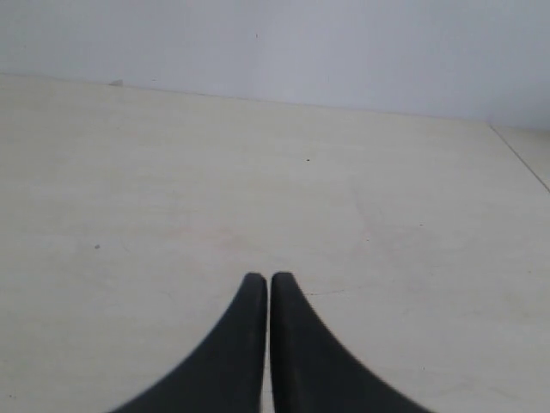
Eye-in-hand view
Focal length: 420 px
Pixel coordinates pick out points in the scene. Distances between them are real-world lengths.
Q1. What's the length of the vector from pixel (74,160) to pixel (512,110)?
A1. roughly 25.0 inches

Q2. Is pixel (31,362) or pixel (354,397) the nearer one?
A2. pixel (354,397)

Q3. what is distance of pixel (231,219) to the camera
A3. roughly 16.2 inches

Q4. Estimate the camera's range to pixel (486,268).
A4. roughly 15.5 inches

Q5. What is the distance between the camera and pixel (512,110)?
A5. roughly 26.4 inches

Q6. Compute the depth of pixel (74,160) in camera coordinates.
A6. roughly 18.3 inches

